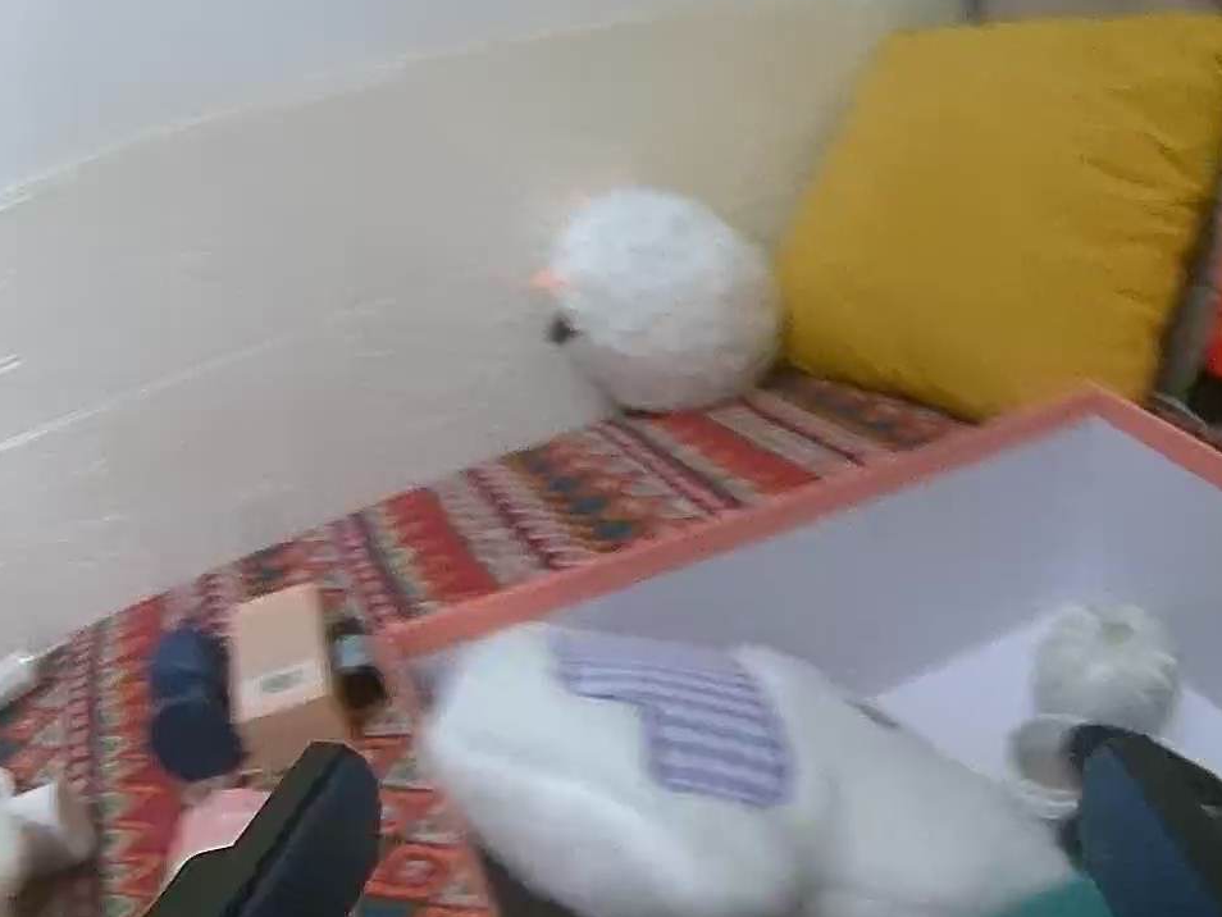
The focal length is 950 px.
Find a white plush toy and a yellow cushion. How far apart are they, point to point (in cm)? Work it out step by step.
White plush toy: at (666, 301), depth ≈ 68.8 cm
Yellow cushion: at (986, 249), depth ≈ 65.3 cm
Difference across the image ≈ 23.2 cm
Depth difference = 68.8 - 65.3 = 3.5 cm
Distance = √(difference across the image² + depth difference²) = √(23.2² + 3.5²) = 23.5 cm
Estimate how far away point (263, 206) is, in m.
0.59
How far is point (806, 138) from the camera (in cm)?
79.9
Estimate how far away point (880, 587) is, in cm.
40.8
